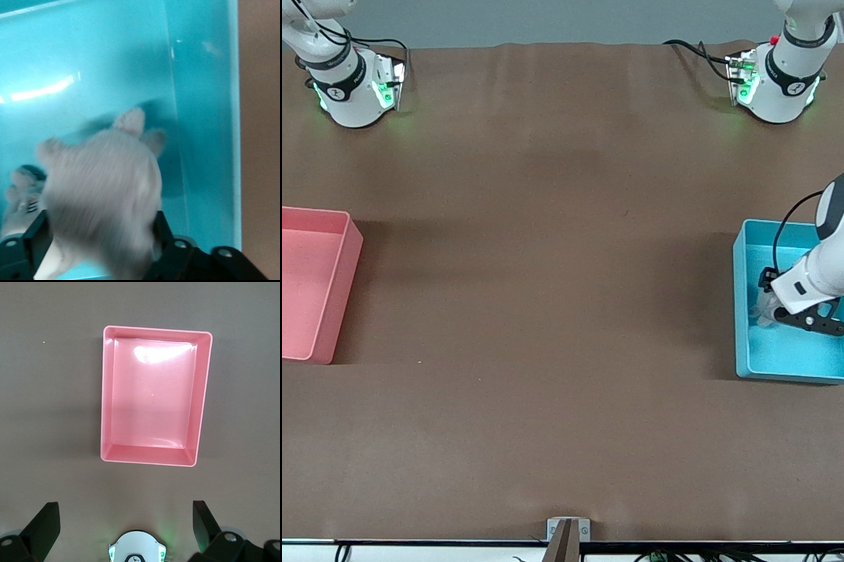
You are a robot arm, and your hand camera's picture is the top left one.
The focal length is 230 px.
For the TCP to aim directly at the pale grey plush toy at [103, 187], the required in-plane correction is 0.2 centimetres right and 3.6 centimetres up.
